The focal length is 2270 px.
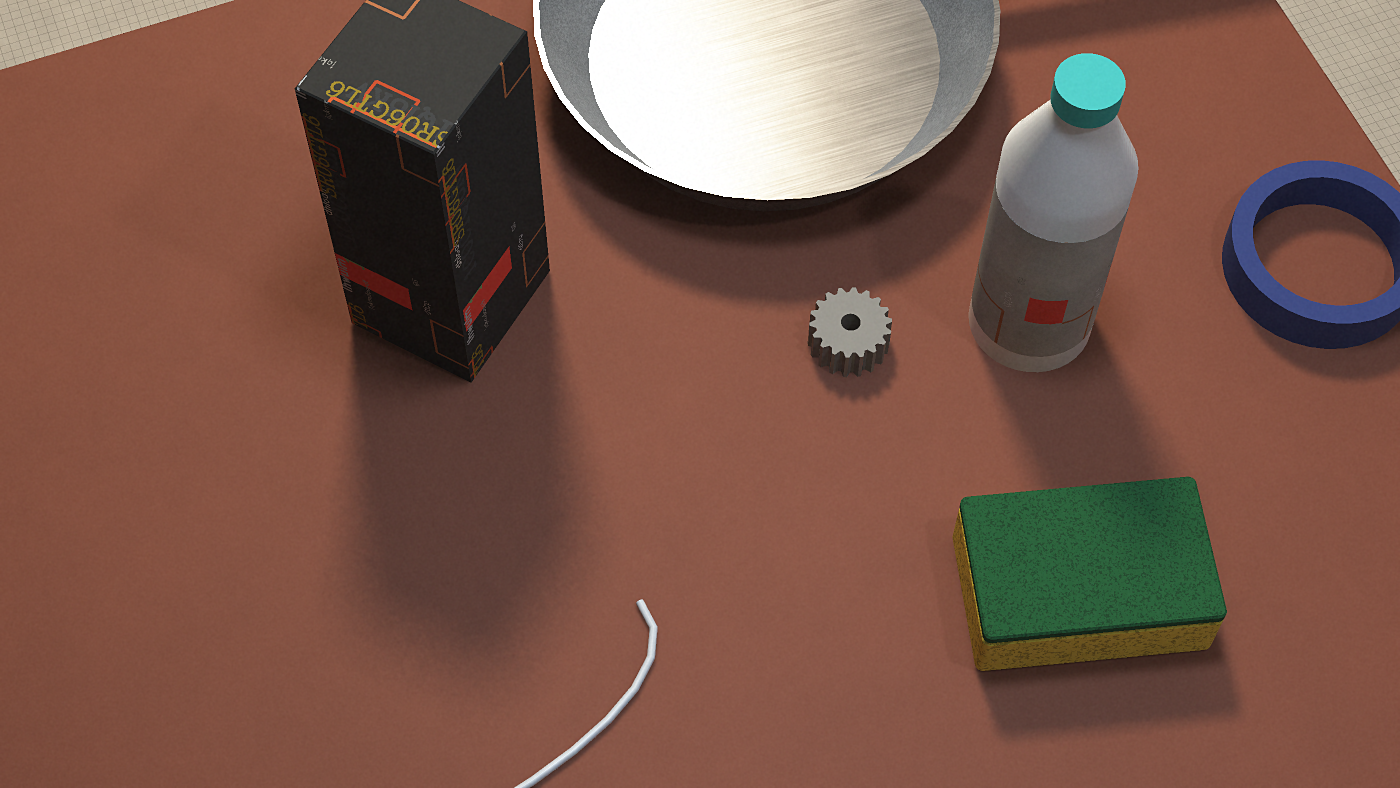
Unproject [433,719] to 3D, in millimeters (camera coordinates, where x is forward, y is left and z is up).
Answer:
(1022, 120, -146)

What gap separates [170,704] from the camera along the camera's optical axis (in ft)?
3.36

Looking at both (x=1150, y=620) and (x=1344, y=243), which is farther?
(x=1344, y=243)

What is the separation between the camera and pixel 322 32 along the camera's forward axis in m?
1.21

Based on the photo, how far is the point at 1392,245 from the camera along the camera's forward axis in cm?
114.3

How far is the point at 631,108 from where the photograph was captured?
46.68 inches

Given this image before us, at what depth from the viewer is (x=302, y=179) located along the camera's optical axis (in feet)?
3.83

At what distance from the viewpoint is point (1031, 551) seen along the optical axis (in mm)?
1022

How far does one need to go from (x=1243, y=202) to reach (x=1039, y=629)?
26.8 cm

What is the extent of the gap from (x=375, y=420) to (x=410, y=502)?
0.05 m

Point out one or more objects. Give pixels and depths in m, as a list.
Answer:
- gear [849, 332]: 1.102 m
- box [429, 175]: 0.959 m

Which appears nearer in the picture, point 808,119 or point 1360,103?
point 808,119

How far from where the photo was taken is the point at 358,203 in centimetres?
101.4

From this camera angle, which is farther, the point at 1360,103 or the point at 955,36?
the point at 1360,103

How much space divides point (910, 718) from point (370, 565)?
259 millimetres

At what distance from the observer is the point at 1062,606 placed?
3.311ft

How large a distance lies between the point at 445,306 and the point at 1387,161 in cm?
151.6

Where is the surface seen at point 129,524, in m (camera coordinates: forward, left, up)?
(1.069, 0.268, -0.061)
